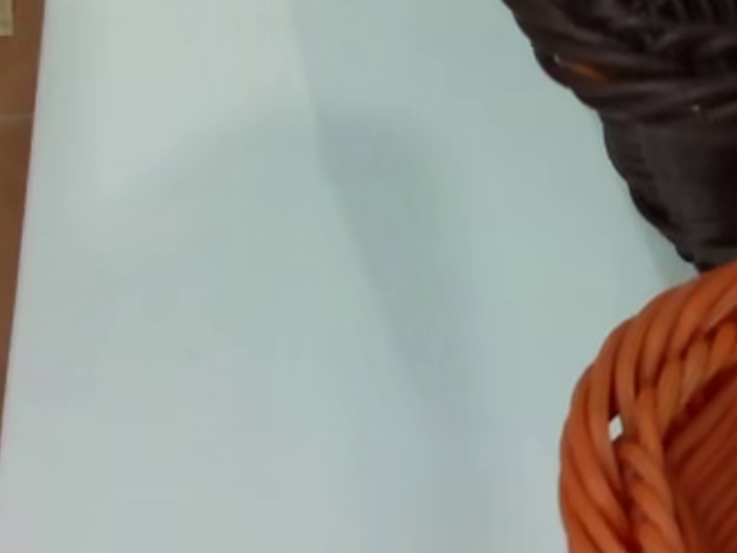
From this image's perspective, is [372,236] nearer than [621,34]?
No

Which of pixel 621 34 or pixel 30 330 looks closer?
pixel 621 34

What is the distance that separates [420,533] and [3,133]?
1058mm

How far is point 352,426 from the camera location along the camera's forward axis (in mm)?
295

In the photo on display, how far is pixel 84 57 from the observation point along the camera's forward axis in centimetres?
36.1

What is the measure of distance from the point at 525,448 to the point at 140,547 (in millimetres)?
83

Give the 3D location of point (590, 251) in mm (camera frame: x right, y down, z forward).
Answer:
(51, -6, 307)

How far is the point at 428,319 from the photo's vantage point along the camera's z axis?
305 mm

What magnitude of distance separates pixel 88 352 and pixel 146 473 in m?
0.04

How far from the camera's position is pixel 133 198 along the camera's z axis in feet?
1.10

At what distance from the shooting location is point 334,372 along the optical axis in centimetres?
30.3

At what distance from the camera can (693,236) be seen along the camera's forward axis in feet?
0.93

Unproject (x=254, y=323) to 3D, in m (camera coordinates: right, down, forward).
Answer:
(-0.026, 0.011, 0.312)

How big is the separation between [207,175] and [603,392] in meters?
0.17

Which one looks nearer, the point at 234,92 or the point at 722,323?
the point at 722,323

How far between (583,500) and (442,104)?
168 millimetres

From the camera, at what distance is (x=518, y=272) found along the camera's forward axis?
0.31 m

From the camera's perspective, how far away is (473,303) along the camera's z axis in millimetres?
305

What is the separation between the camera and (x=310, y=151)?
334 millimetres

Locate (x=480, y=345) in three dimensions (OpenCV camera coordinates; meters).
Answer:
(0.025, 0.015, 0.300)

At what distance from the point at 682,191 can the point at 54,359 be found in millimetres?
147
